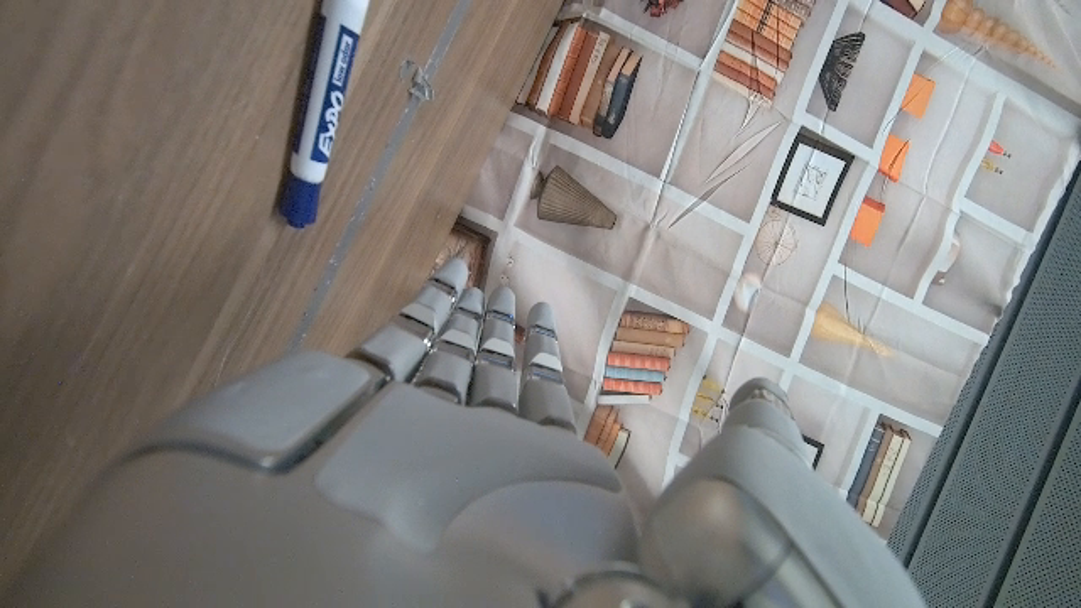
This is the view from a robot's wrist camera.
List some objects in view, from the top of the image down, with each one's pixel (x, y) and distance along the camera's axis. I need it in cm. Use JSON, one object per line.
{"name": "blue and white marker", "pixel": [340, 22], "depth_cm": 18.0}
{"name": "bookshelf print fabric", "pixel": [634, 173], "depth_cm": 57.2}

